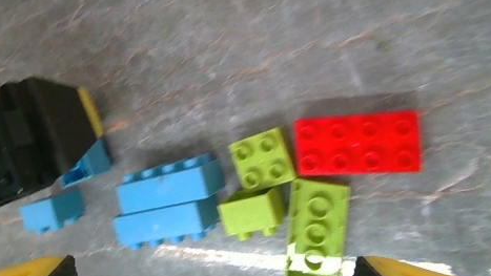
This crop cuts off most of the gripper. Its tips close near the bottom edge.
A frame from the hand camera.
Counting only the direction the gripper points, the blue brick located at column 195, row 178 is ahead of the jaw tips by 13.7 centimetres.
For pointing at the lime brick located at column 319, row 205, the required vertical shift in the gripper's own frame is down.
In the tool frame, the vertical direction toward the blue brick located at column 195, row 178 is down.
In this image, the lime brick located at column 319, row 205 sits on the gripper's right.
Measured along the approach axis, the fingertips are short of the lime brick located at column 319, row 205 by 12.6 centimetres.
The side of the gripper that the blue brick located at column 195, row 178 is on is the left.
